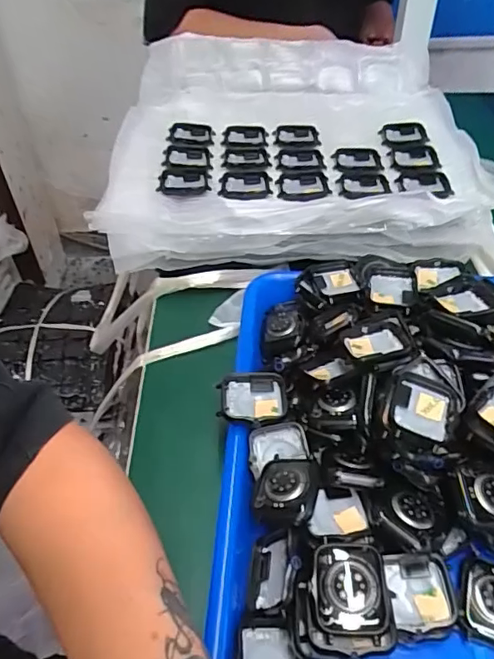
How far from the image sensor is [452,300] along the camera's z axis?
386 mm

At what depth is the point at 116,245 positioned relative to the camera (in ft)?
1.52

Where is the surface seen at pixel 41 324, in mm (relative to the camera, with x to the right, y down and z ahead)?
(-451, -12, 1140)

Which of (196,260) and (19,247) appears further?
(19,247)

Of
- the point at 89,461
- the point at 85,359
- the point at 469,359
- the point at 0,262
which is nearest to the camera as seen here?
the point at 89,461

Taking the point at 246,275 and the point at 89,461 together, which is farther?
the point at 246,275

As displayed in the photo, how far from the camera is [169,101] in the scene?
0.64 m

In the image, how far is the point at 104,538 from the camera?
0.25m

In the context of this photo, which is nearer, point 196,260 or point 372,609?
point 372,609

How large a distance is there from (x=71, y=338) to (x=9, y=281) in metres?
0.31

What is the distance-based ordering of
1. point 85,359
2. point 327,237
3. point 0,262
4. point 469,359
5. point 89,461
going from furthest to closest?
point 0,262 > point 85,359 > point 327,237 > point 469,359 > point 89,461

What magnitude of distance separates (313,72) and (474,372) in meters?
0.45

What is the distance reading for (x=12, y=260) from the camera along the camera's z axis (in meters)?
1.34

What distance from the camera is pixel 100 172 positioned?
1.58 meters

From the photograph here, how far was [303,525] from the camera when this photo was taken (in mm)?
288

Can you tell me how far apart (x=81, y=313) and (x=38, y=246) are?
0.46 meters

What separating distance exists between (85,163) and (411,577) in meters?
1.56

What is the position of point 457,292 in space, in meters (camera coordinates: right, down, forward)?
(0.159, -0.028, 0.391)

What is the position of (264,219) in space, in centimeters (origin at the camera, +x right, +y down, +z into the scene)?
(1.5, -9.4, 44.4)

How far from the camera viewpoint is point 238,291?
47.2cm

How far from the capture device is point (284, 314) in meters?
0.42

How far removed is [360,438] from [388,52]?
532mm

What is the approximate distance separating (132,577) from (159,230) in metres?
0.29
